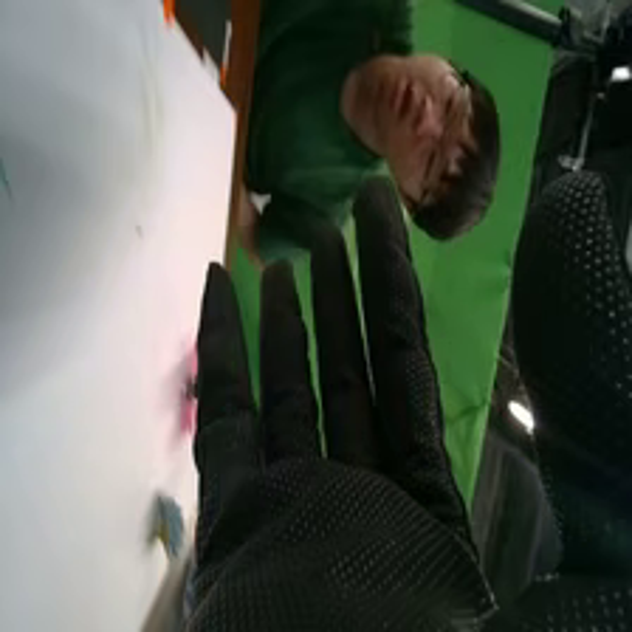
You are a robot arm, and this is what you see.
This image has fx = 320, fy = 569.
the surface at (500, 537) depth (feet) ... 7.8
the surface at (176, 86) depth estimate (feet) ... 0.8
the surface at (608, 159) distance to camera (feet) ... 6.0
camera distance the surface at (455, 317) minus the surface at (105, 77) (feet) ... 4.0
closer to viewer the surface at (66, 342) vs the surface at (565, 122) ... surface at (66, 342)
